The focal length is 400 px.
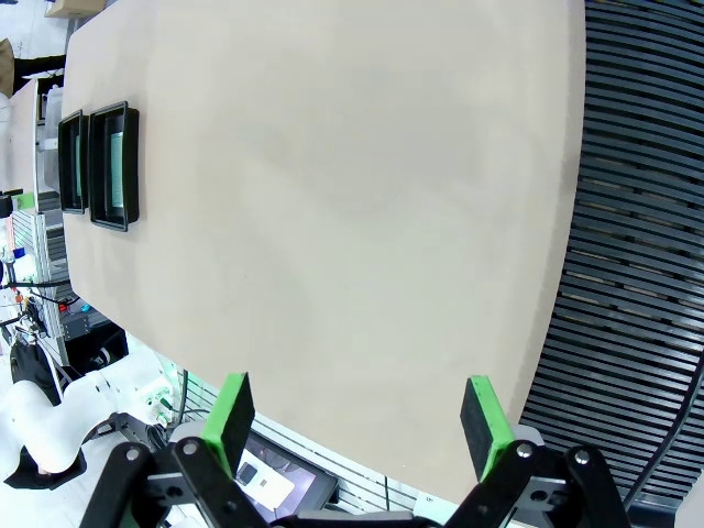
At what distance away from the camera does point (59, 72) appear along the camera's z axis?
195.6 cm

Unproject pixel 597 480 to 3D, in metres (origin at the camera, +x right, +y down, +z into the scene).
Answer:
(0.062, 0.051, 0.075)

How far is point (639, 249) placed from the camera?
208 mm

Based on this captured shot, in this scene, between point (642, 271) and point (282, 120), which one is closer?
point (642, 271)

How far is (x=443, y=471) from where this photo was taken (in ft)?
1.155

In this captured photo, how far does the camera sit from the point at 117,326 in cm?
242.7

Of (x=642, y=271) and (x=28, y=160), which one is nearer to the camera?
(x=642, y=271)

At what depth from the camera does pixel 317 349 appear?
39.7 centimetres

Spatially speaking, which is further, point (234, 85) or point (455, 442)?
point (234, 85)

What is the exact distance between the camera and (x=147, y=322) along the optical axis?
580mm

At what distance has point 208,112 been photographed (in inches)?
15.92

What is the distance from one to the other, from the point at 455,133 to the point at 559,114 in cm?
8.0

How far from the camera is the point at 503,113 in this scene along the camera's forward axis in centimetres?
25.5

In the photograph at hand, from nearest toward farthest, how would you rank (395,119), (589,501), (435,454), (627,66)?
(589,501) → (627,66) → (395,119) → (435,454)

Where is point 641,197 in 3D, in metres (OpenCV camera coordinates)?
(0.186, -0.050, 0.200)

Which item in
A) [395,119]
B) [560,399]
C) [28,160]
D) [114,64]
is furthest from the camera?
[28,160]

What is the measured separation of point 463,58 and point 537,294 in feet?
0.612

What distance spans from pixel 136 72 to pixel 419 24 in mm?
430

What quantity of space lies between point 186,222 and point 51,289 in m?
1.558

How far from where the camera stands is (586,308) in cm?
23.6

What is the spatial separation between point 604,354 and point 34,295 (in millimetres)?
2035

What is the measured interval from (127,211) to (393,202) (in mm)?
403

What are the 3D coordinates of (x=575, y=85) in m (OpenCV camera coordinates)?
(0.158, -0.133, 0.222)
